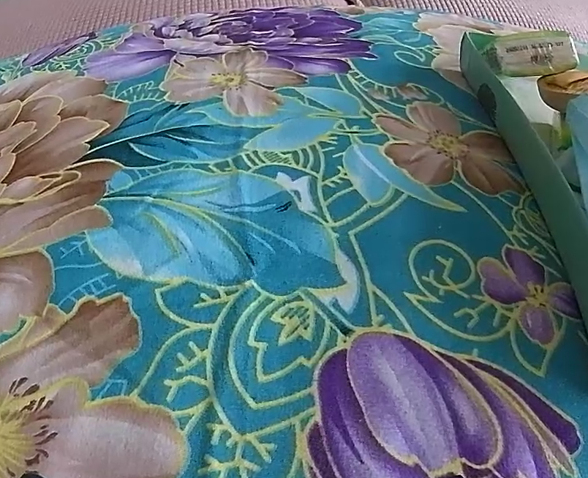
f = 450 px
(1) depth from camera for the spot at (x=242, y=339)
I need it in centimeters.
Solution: About 14.5 cm
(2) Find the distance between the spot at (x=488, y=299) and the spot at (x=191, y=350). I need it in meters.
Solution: About 0.108 m
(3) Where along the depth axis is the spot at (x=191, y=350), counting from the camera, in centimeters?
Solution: About 14.1 cm
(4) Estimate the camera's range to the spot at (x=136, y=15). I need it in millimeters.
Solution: About 401 mm
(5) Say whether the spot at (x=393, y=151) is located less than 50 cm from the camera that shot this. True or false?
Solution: True
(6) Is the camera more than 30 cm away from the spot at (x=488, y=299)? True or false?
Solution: False
